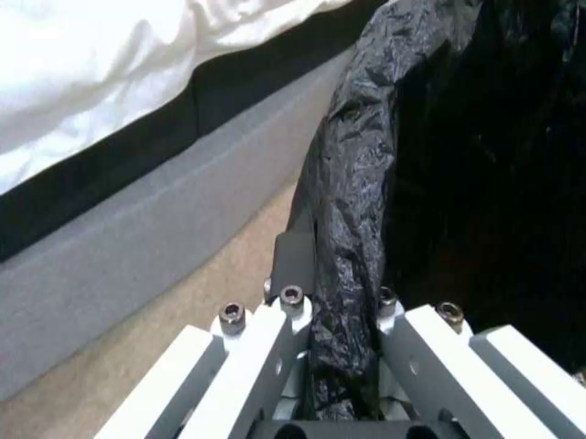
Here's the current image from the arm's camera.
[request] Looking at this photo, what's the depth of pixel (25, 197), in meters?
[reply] 0.306 meters
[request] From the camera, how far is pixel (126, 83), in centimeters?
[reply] 29.5 centimeters
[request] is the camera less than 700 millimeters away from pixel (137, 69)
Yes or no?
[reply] yes
